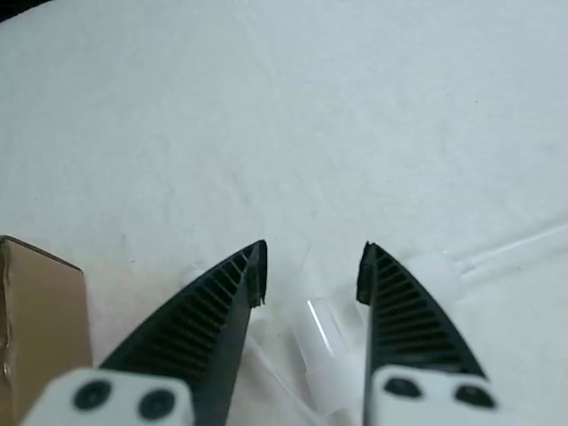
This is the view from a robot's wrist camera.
Prompt: Length of the straight line joining pixel (190,381) and pixel (153,157)? I need it in inches.
Response: Roughly 7.3 inches

Prompt: Pixel (50,44) vs pixel (190,381): is the first one farther from the camera? Write 1 for yes and 0 for no.
Response: 1

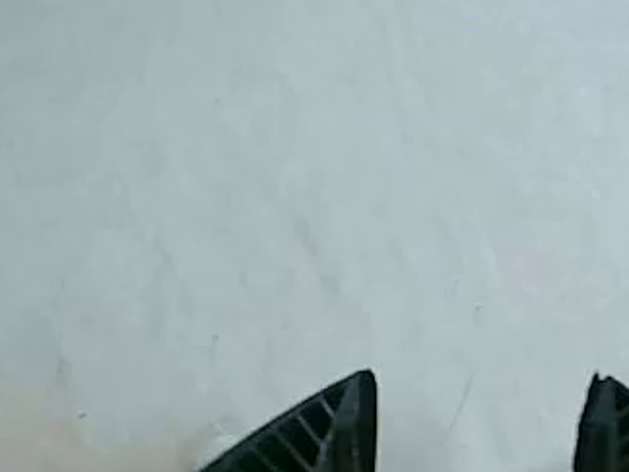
Prompt: Length of the straight line joining pixel (544,103) and pixel (45,424)? I need it in inches.
Response: Roughly 6.0 inches

Prompt: Pixel (45,424) vs pixel (10,212): is the first one farther from the camera? Write 1 for yes and 0 for no.
Response: 0

